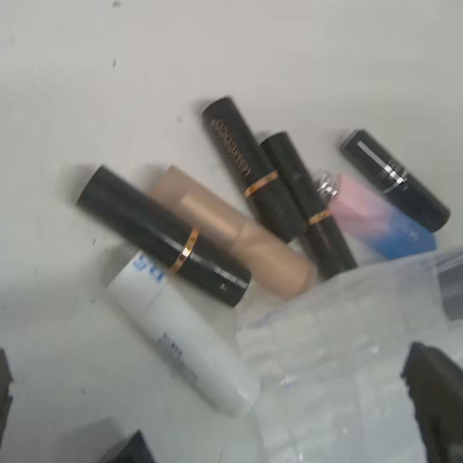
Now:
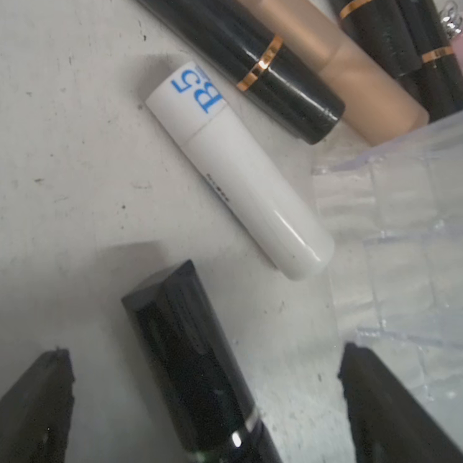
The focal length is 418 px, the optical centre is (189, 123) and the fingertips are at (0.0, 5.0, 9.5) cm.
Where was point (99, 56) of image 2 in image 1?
[59, 264]
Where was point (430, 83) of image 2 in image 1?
[317, 238]
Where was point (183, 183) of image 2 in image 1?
[136, 355]
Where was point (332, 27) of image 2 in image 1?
[236, 211]
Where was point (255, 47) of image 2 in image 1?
[178, 240]
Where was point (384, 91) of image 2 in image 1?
[281, 256]
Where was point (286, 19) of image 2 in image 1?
[200, 211]
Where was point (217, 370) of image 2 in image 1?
out of view
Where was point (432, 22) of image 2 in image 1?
[312, 192]
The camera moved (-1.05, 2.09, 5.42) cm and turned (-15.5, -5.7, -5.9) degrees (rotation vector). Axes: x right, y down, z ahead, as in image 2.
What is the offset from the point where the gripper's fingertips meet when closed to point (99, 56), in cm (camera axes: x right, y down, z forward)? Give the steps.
In image 1: (59, 264)
Lens distortion: small, but non-square pixels can throw off triangulation
Depth ≈ 13.4 cm
Right of the camera = (x - centre x) · depth / focal length = (99 - 189) · 13.4 / 418 = -2.9 cm
Down from the camera = (y - centre y) · depth / focal length = (56 - 123) · 13.4 / 418 = -2.1 cm
Offset = (right, down, depth) - fingertips = (-2.9, -2.1, 13.4) - (0.0, 5.0, 9.5) = (-2.9, -7.1, 3.9) cm
Would closing now pinch that exact spot? no
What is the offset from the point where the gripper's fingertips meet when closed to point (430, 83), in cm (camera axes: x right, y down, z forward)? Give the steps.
In image 1: (317, 238)
Lens distortion: small
Without the rotation = (317, 238) rotated by (15.5, 5.7, 5.9) degrees = (351, 139)
Disparity in x = 351 - 430 = -79 px
Pixels from centre = 351 - 189 = 162 px
Depth = (focal length · move right - pixels from centre · move ahead) / disparity = (418 · (-1.05) - 162 · 5.42) / (-79) = (-438.9 - 878.04) / (-79) = -1316.94 / (-79) = 16.7 cm
Right of the camera = (x - centre x) · depth / focal length = (430 - 189) · 16.7 / 418 = 9.6 cm
Down from the camera = (y - centre y) · depth / focal length = (83 - 123) · 16.7 / 418 = -1.6 cm
Offset = (right, down, depth) - fingertips = (9.6, -1.6, 16.7) - (0.0, 5.0, 9.5) = (9.6, -6.6, 7.2) cm
Would closing now pinch that exact spot? no
